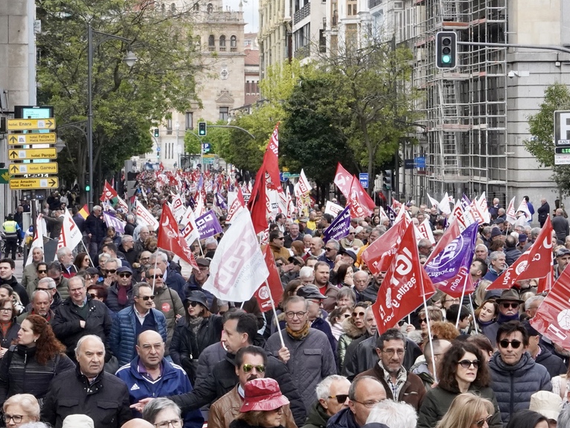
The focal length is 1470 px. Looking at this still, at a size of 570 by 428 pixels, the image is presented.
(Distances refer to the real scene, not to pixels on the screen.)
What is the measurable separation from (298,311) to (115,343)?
268cm

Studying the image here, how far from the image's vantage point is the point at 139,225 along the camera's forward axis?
28809 millimetres

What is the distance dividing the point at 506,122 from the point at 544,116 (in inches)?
256

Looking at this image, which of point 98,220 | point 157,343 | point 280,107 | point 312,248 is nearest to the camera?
point 157,343

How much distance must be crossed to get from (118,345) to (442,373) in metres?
4.33

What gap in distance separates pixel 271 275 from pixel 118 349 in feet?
7.23

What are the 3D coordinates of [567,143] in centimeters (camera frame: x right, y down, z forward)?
(632, -159, 3329)

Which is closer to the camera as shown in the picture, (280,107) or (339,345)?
(339,345)

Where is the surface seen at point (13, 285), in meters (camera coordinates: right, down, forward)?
(-2.97, 0.78, 16.01)

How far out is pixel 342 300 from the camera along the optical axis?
510 inches

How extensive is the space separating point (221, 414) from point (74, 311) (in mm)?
4406

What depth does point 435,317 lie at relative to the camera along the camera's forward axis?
1245 centimetres

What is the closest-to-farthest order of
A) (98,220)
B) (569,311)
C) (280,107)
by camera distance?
(569,311), (98,220), (280,107)

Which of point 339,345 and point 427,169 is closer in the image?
point 339,345

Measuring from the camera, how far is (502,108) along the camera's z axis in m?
51.6

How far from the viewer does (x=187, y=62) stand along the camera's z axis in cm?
6028

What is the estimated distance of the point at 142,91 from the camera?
6054 cm

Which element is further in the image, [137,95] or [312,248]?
[137,95]

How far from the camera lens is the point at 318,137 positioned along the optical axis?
68.7 meters

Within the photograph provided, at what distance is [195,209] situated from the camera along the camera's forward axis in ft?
93.7

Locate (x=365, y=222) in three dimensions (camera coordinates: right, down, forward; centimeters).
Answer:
(151, 17, 2787)

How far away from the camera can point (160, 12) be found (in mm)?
61850

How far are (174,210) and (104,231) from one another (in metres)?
1.61
